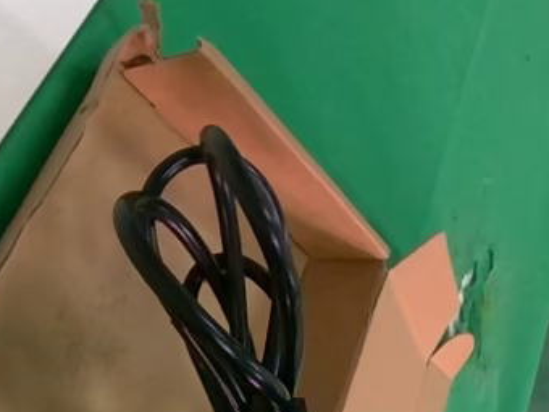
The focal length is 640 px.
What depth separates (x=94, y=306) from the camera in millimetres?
269

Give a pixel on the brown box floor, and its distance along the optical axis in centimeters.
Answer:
(47, 357), 25.2 centimeters

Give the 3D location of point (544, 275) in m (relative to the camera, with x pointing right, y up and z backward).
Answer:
(0.293, -0.075, -0.703)

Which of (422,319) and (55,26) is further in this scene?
(422,319)

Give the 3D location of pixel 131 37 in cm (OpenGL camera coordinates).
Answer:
(-5.3, 6.2, -22.8)

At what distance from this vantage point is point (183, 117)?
0.935ft

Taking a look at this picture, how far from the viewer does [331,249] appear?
0.363 m

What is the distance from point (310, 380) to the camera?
1.118 feet

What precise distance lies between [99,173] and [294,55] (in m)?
0.157

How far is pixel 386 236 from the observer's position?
45.7 centimetres

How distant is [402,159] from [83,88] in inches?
10.82

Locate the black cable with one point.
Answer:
(217, 259)

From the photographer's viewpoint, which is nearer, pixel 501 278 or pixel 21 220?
pixel 21 220

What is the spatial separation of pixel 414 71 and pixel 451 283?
6.39 inches

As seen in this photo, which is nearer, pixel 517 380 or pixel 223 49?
pixel 223 49

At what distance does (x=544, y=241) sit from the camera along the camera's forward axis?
0.706 m

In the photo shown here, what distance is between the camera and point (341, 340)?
345 mm

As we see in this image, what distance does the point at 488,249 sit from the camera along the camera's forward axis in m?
0.595

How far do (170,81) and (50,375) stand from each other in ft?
0.425

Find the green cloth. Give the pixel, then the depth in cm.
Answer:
[370,0], 43.9 cm
